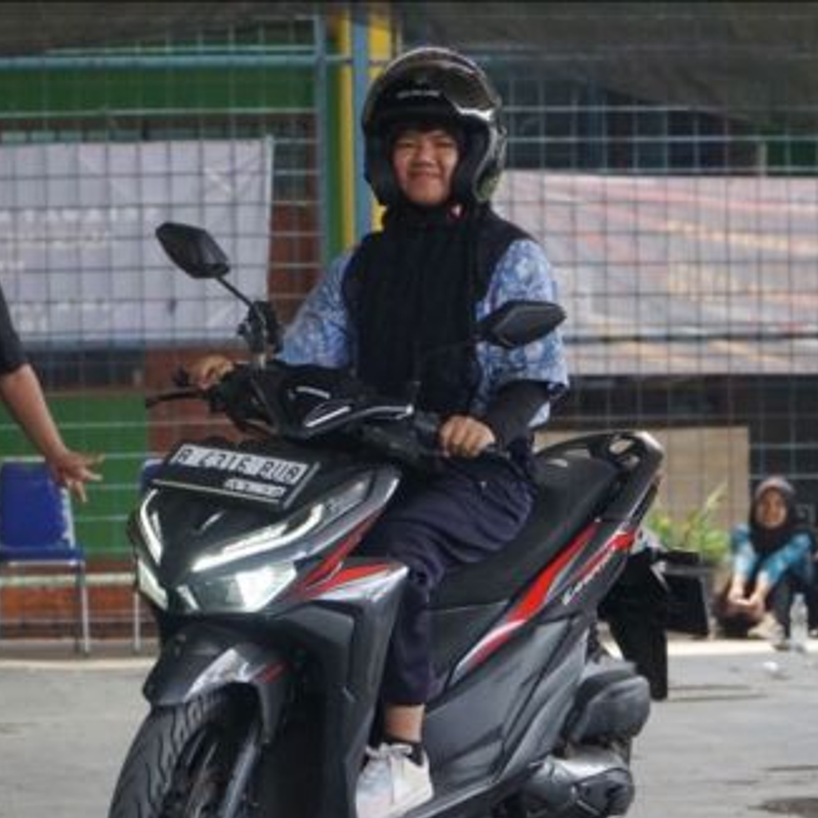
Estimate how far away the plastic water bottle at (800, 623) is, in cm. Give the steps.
Opposite edges: (798, 593), (799, 652)
Actual span ≈ 28.9 cm
Span in the image = √((799 − 798)² + (652 − 593)²) = 59 px
Focal length ≈ 3540 px
Depth = focal length × actual span ÷ span in the image = 3540 × 28.9 ÷ 59 = 1734.0 cm
